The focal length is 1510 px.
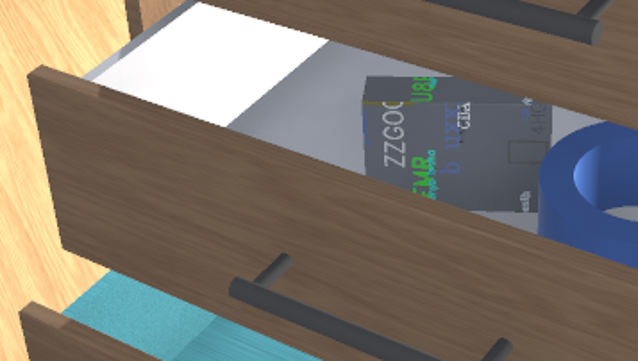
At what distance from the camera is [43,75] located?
79.8cm

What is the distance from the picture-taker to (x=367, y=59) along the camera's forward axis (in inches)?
39.99

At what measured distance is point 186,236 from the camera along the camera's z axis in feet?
2.61

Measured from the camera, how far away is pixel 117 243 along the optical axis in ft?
2.75

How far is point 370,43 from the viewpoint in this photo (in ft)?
2.53

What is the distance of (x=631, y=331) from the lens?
65.0 centimetres

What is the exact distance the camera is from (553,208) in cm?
79.8

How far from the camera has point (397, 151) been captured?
2.814 ft

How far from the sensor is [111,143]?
79.1 centimetres
